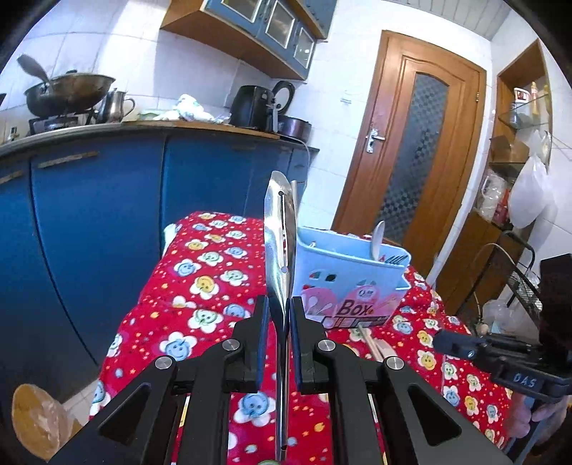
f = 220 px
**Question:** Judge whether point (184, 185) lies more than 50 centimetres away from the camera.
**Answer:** Yes.

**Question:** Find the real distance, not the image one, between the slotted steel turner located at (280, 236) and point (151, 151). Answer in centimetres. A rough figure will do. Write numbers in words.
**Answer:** Fifty-four centimetres.

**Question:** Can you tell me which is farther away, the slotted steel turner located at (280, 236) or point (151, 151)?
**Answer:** Point (151, 151).

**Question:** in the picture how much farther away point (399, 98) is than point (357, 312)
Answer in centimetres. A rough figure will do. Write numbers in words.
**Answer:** Eighty-three centimetres.

